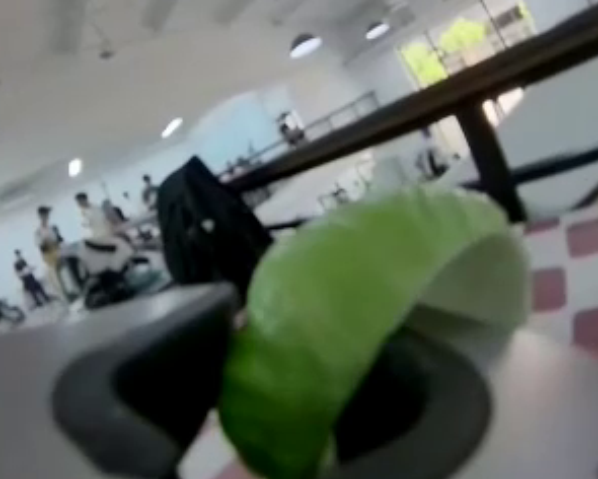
- sensor-to-point at <169, 210> distance: 1.05 m.
- lens-to-point at <116, 277> distance: 1.37 m.
- distance camera to the point at <25, 57>: 2.57 m.
- distance from camera to the point at <264, 29>: 4.81 m.
- direct distance the point at <426, 163>–the point at <25, 57>: 8.83 m.
- the point at <426, 163> observed depth: 7.86 m.
